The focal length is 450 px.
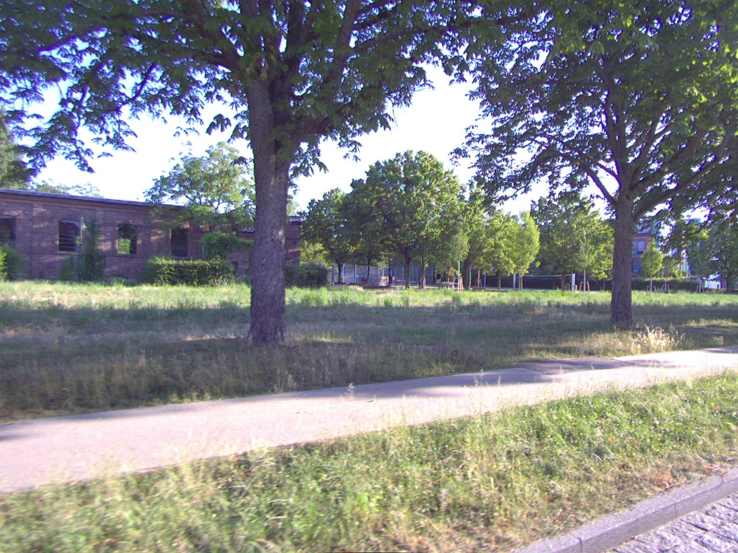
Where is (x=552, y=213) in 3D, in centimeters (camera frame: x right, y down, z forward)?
(1987, -658, 4897)

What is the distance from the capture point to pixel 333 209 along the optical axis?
156ft

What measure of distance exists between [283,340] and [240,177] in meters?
38.2

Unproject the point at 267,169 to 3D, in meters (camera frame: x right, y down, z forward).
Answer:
(-1.64, -1.65, 7.36)

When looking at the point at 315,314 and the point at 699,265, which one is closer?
the point at 315,314

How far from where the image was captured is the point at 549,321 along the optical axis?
467 inches

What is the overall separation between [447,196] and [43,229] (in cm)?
3277

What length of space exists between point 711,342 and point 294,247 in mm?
40735

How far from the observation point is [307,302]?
16.1 m

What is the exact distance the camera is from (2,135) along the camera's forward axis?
8.97 m

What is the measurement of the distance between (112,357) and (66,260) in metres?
38.8

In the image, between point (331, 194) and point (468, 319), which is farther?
point (331, 194)

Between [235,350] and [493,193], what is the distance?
10.9 m

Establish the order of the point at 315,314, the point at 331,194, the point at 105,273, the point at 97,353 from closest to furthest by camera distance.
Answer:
the point at 97,353
the point at 315,314
the point at 105,273
the point at 331,194

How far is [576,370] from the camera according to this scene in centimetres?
704

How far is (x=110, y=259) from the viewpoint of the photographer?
39470 mm

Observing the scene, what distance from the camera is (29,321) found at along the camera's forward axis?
938 centimetres

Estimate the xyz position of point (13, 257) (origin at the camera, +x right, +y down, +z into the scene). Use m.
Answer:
(-23.66, -1.20, 30.59)

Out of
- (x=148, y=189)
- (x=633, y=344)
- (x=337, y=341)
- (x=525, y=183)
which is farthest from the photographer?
(x=148, y=189)

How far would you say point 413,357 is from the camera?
719cm

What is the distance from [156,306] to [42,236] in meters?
31.7

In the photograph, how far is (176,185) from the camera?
39209 millimetres

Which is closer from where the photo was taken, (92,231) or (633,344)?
(633,344)
